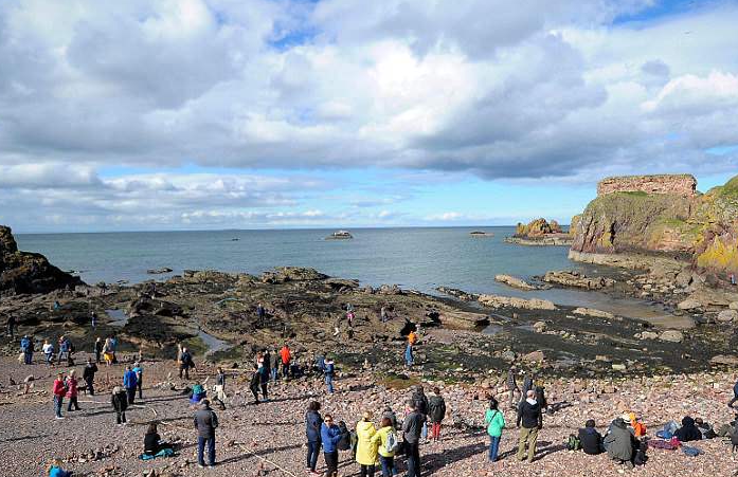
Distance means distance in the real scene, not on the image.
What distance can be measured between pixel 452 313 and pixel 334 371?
1911cm

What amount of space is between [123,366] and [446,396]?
18402 mm

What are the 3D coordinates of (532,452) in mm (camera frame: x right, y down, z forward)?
(4228, 5519, 12232)

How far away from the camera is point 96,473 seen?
42.6 feet

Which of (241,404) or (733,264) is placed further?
(733,264)

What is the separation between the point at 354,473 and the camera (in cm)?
1234

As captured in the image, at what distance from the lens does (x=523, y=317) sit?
41010 mm

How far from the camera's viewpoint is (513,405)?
1871cm

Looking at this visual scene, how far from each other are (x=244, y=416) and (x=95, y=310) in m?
33.9

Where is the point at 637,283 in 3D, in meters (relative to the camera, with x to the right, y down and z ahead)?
(33.76, 5.73, 58.01)

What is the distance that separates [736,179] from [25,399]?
68.2m

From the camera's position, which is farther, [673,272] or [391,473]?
[673,272]

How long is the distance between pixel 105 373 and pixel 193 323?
630 inches

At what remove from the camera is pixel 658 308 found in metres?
43.4

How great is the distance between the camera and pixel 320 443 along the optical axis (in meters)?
12.4

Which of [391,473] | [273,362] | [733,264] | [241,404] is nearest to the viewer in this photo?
[391,473]

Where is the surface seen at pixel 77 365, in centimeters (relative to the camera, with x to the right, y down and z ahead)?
(-1635, 715, 2798)

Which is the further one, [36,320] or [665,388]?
[36,320]

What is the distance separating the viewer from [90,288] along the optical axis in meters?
60.9

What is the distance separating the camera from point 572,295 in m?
52.8

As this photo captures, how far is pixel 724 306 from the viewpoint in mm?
41055

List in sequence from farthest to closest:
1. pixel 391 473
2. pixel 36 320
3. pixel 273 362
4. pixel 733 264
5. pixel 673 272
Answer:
pixel 673 272
pixel 733 264
pixel 36 320
pixel 273 362
pixel 391 473

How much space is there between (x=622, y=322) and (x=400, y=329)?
60.1 ft
